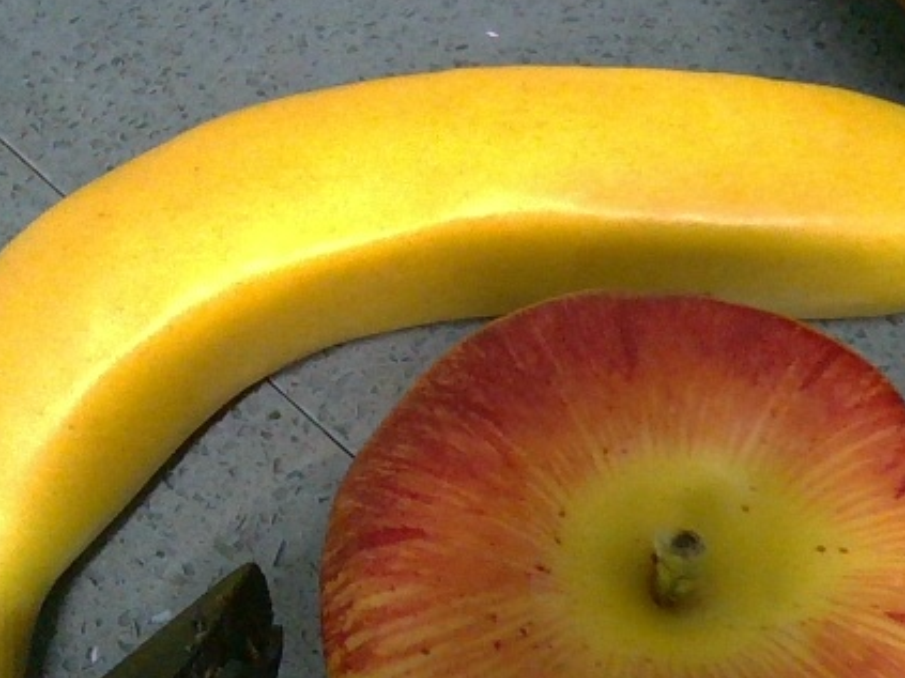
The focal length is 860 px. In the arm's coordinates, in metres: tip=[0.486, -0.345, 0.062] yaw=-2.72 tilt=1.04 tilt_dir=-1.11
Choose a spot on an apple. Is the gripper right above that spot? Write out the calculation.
Apple: pixel (664, 599)
Spot straight below the gripper: (609, 578)
Error right in the image: about 0.004 m
Error up in the image: about -0.009 m
Image right, in the arm's axes = (cos(yaw), sin(yaw)) = (cos(-2.72), sin(-2.72)) = (-0.912, -0.409)
Image up, in the arm's axes = (-sin(yaw), cos(yaw)) = (0.409, -0.912)
Move = error right * image right + error up * image up = 0.004 * (-0.912, -0.409) + (-0.009) * (0.409, -0.912) = (-0.007, 0.007) m
Goal = tip + move = (0.486, -0.345) + (-0.007, 0.007) = (0.479, -0.338) m
Length of the move = sqrt((-0.007)^2 + 0.007^2) = 0.010 m
Lined up (within 0.02 m)? 0.010 < 0.02, so yes
